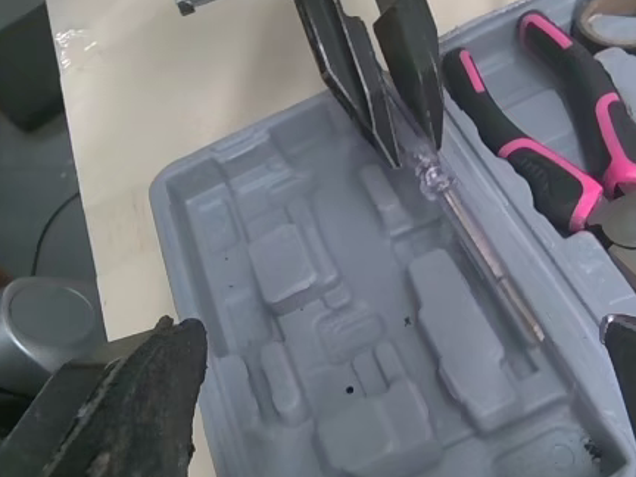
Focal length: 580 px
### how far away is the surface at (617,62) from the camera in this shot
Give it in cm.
23.0 centimetres or so.

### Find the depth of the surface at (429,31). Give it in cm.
Somewhere near 20.7 centimetres.

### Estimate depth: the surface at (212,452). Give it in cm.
18.4 centimetres from the camera.

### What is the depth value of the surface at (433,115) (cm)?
Depth: 20.9 centimetres.

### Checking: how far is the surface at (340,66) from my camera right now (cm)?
I'd estimate 19.7 centimetres.

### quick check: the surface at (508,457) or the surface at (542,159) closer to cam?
The nearer one is the surface at (508,457).

